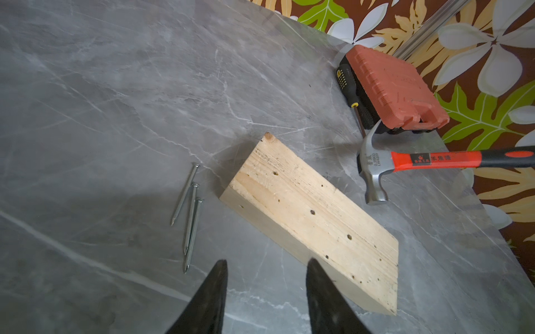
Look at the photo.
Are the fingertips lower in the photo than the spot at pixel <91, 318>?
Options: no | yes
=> no
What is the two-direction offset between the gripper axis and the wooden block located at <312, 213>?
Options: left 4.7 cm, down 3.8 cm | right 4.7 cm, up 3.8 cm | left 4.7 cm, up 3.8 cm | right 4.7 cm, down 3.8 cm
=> right 4.7 cm, down 3.8 cm
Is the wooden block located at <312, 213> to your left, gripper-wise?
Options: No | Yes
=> No
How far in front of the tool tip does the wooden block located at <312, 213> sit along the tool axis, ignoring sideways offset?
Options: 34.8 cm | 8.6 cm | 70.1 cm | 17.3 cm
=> 8.6 cm
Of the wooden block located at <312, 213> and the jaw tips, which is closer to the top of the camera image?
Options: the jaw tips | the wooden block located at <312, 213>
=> the wooden block located at <312, 213>
